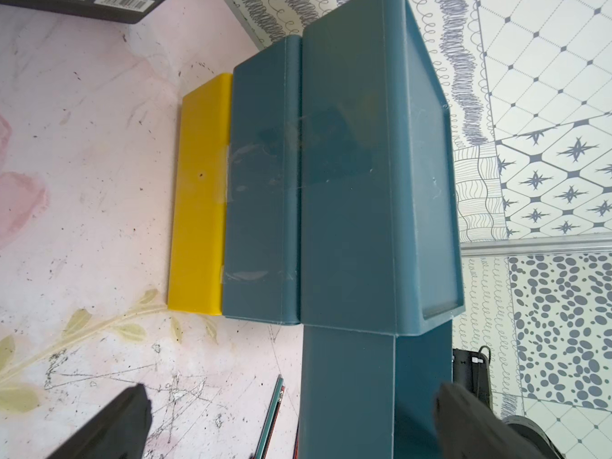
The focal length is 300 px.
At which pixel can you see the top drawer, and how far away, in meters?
(348, 413), 0.173 meters

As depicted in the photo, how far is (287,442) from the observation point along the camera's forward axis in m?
0.409

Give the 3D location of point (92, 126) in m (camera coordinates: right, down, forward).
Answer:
(-0.176, -0.079, 0.242)

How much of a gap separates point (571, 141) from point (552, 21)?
0.757 ft

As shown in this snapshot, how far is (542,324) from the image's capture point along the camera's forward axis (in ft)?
2.443

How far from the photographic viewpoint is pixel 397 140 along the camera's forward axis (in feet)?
0.579

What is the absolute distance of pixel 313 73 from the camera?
0.707ft

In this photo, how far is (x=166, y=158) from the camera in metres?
0.296

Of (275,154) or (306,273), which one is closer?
(306,273)

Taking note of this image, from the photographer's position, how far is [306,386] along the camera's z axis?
0.190m

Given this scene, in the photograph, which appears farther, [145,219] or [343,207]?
[145,219]

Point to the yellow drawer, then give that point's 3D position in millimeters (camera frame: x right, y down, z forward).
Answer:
(200, 191), at (-94, -31, 267)

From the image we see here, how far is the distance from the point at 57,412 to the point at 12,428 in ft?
0.078

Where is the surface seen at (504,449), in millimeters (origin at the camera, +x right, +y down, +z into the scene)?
(44, 46, 70)

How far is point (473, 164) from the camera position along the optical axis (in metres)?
0.616

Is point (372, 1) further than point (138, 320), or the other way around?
point (138, 320)

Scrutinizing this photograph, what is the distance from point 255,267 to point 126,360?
0.461ft

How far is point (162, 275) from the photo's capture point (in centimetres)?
28.2

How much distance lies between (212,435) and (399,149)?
0.317 metres
